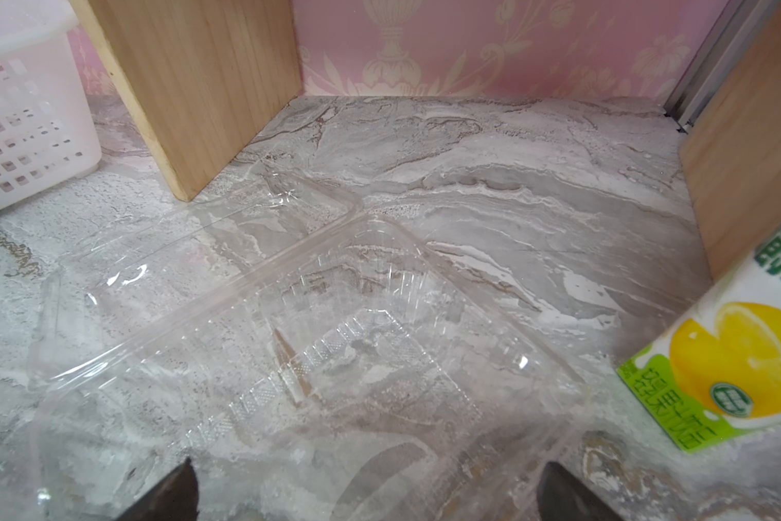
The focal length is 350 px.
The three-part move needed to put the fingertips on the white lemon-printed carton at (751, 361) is 14.1 centimetres to the right, 0.9 centimetres up and 4.0 centimetres forward.
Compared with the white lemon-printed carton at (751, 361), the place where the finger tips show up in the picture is lower.
